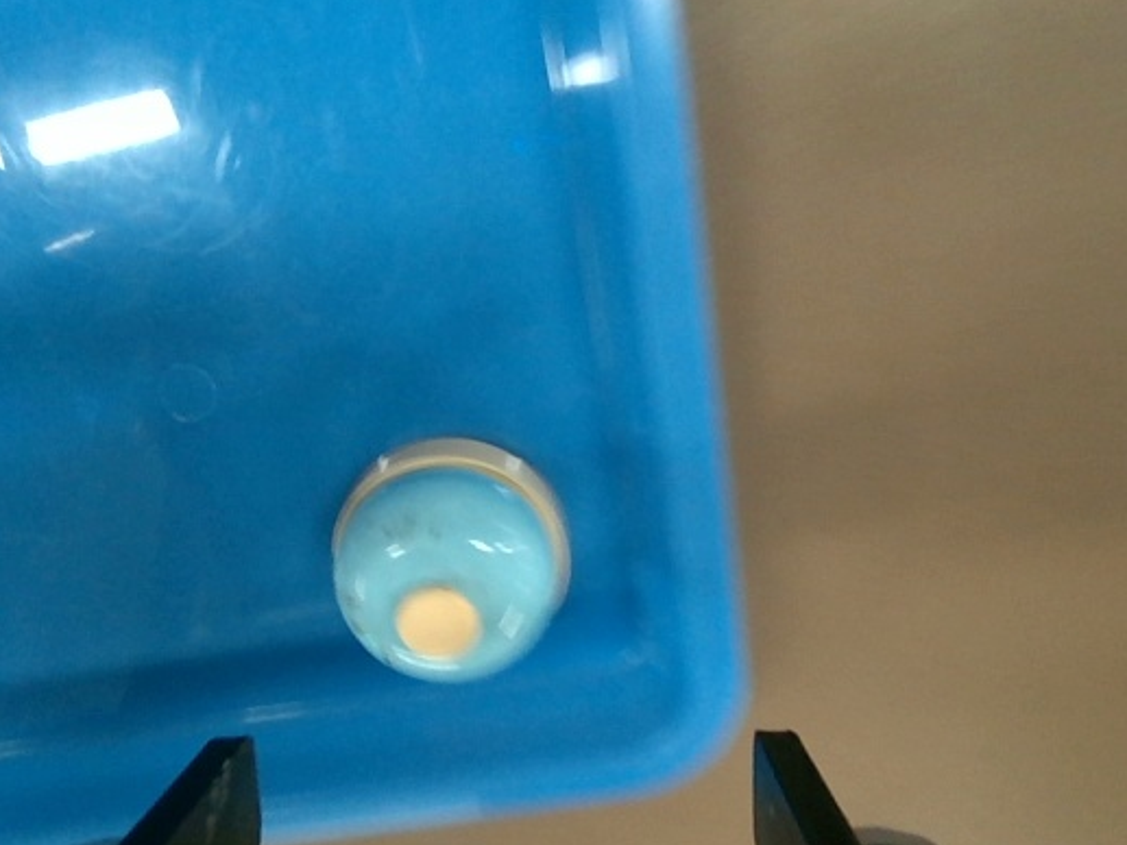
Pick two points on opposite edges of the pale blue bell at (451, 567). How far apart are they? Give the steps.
True span ≈ 6.6 cm
Edges: (451, 438), (451, 682)
Apparent span = 682 − 438 = 244 px
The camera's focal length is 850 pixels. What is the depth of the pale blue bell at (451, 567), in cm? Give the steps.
Depth = focal length × true span / apparent span = 850 × 6.6 / 244 = 23.0 cm
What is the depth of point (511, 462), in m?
0.236
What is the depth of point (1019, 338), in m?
0.232
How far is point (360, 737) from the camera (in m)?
0.261
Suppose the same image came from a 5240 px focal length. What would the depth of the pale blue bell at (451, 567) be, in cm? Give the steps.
Depth = focal length × true span / apparent span = 5240 × 6.6 / 244 = 141.7 cm
